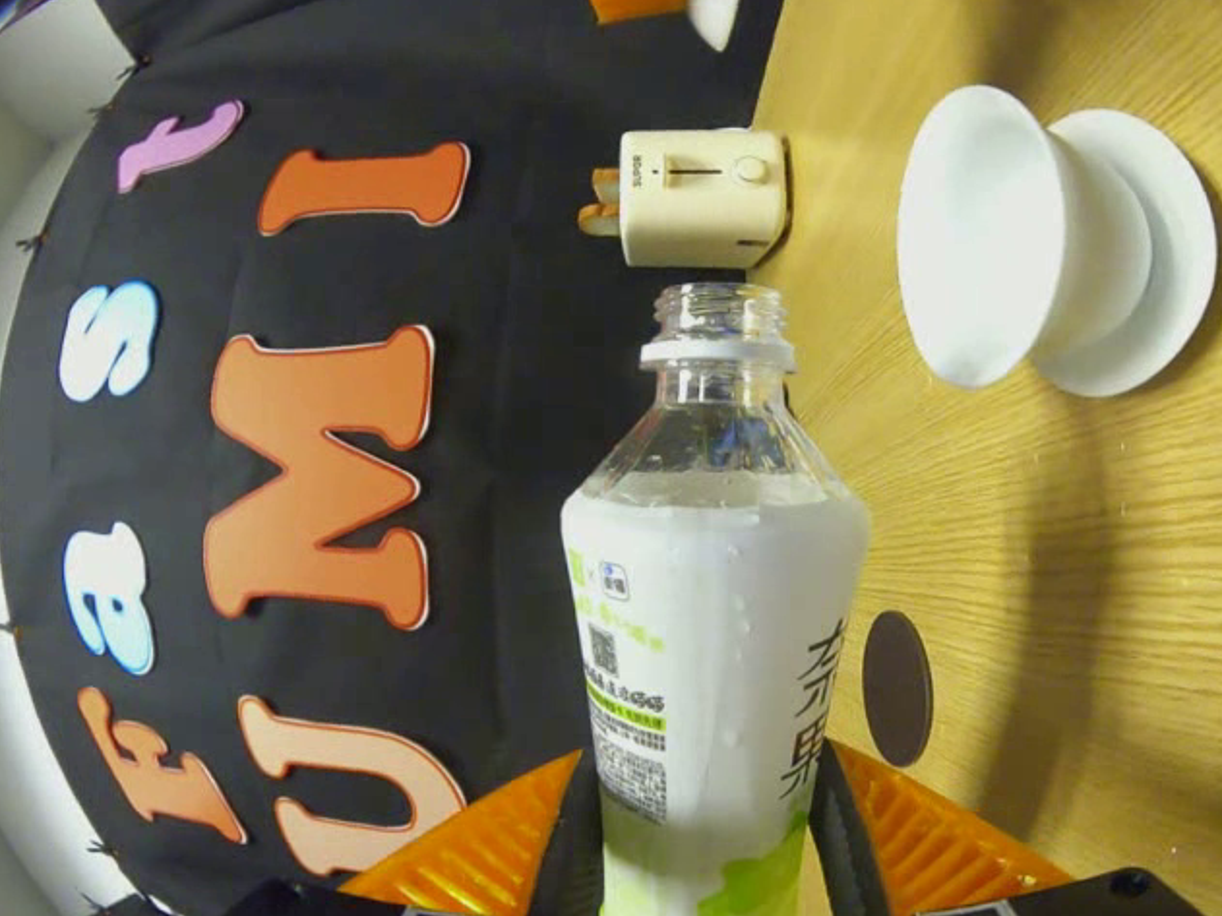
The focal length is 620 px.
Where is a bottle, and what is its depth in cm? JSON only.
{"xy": [709, 521], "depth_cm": 8.9}
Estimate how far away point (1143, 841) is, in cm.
10.1
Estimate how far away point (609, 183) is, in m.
0.528
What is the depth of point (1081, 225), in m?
0.086
